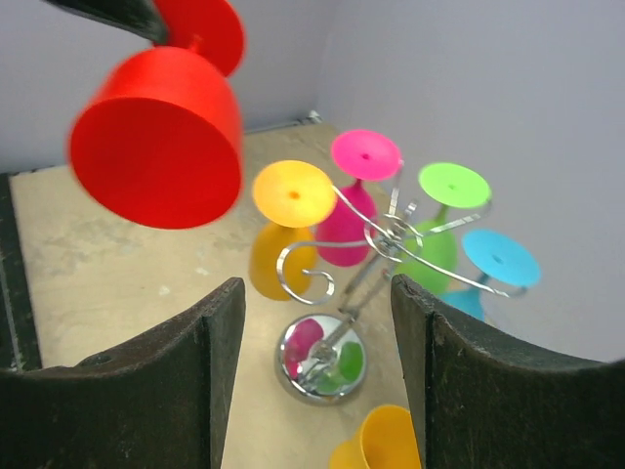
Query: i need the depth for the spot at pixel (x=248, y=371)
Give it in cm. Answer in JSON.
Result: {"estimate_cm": 58.1}
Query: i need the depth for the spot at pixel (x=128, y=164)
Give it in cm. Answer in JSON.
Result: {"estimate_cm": 18.0}
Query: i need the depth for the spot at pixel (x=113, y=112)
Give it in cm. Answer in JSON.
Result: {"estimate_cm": 16.3}
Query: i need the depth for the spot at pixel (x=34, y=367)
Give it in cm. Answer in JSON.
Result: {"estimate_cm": 52.0}
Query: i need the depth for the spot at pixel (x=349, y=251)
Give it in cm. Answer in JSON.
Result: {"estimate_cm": 49.8}
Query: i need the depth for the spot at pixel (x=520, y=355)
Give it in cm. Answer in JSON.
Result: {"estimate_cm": 7.1}
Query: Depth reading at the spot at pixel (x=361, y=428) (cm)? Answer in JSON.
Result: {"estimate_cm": 40.7}
